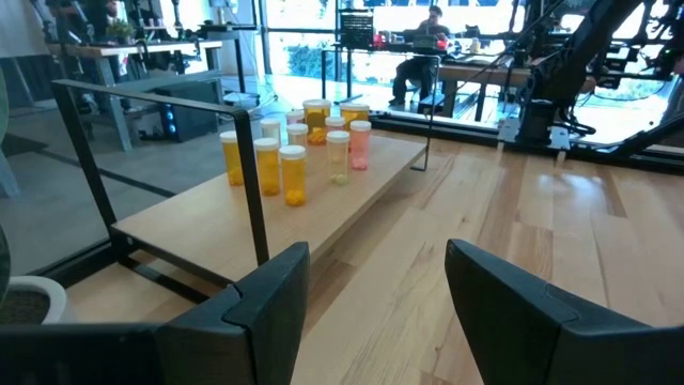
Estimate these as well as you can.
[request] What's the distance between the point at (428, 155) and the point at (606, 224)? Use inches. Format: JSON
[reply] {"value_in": 11.7}
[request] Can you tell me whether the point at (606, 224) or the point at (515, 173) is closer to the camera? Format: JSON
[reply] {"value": "point at (606, 224)"}
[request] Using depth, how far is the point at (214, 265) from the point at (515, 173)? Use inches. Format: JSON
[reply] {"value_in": 19.5}
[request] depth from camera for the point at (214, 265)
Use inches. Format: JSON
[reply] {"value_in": 11.2}
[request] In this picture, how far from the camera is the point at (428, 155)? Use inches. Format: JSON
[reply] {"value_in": 25.4}
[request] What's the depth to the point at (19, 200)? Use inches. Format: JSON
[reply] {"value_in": 90.4}
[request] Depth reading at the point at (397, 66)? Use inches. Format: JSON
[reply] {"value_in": 131.5}
